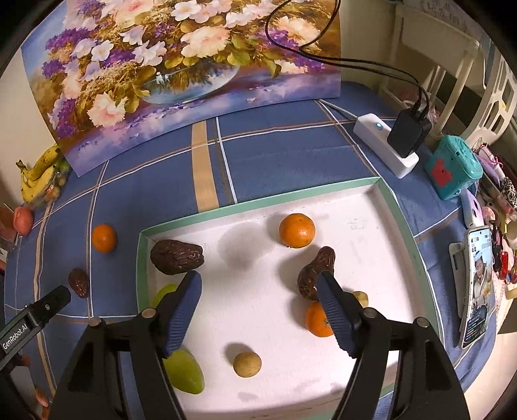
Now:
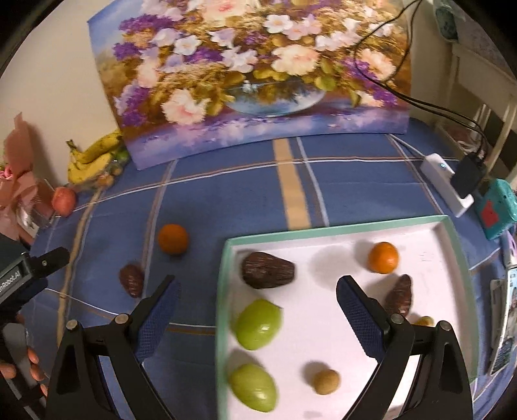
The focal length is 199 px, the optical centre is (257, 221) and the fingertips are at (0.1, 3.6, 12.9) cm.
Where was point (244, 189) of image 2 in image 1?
[160, 179]
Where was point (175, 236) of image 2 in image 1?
[103, 236]
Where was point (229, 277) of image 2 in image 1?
[145, 267]
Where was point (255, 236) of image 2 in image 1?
[161, 224]
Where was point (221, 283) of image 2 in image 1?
[137, 274]
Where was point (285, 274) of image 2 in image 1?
[192, 258]
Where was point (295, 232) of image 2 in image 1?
[202, 213]
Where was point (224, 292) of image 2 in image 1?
[141, 282]
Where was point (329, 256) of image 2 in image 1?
[239, 234]
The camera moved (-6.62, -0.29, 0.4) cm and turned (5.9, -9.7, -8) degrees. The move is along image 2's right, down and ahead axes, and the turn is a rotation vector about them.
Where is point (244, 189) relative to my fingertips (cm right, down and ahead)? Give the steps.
Match in image 1: (160, 179)
Lens distortion: too large to triangulate
Estimated depth ≈ 27.5 cm
Right of the camera = (x − centre x) × depth / focal length = (244 − 257) × 27.5 / 199 = -1.8 cm
Down from the camera = (y − centre y) × depth / focal length = (189 − 221) × 27.5 / 199 = -4.4 cm
Offset = (right, down, depth) − fingertips = (-1.8, -4.4, 27.5) − (0.1, 3.6, 12.9) = (-1.9, -8.0, 14.6) cm
Between the fingers? no
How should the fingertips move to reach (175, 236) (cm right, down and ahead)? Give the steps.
Match in image 1: (103, 236)
Lens distortion: too large to triangulate
Estimated depth ≈ 22.2 cm
Right of the camera ≈ -9.8 cm
Down from the camera ≈ 1.8 cm
Offset = (right, down, depth) − fingertips = (-9.8, 1.8, 22.2) − (0.1, 3.6, 12.9) = (-9.9, -1.8, 9.3) cm
Between the fingers? no
